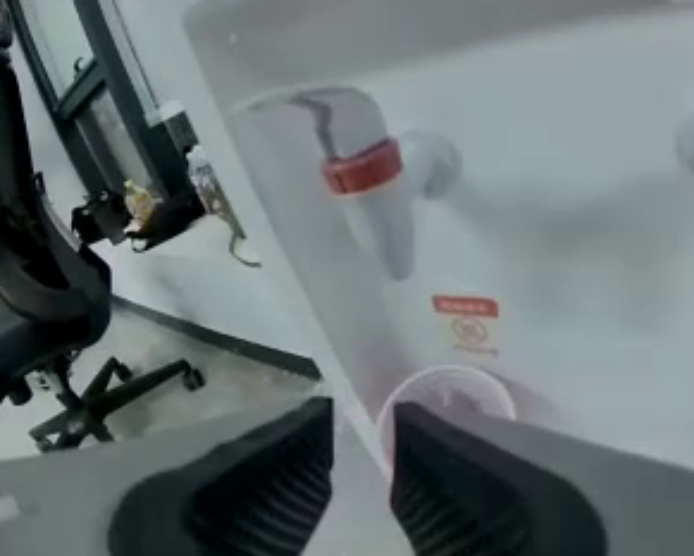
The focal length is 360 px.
Prompt: Tell me whether the cup at pixel (447, 394) is closer to the camera than the white dispenser at pixel (590, 8).
Response: No.

Prompt: Need depth of point (595, 418) from the camera.
Response: 7.0 in.

Prompt: Please verify whether the lens is less than 20 in from point (313, 270).
Response: Yes.

Prompt: Can you see whether point (447, 342) or point (423, 208) is farther from the camera?
Response: Point (447, 342).

Prompt: Estimate the real-world distance between the white dispenser at pixel (590, 8) and the cup at pixel (447, 394).
Response: 7.7 in.

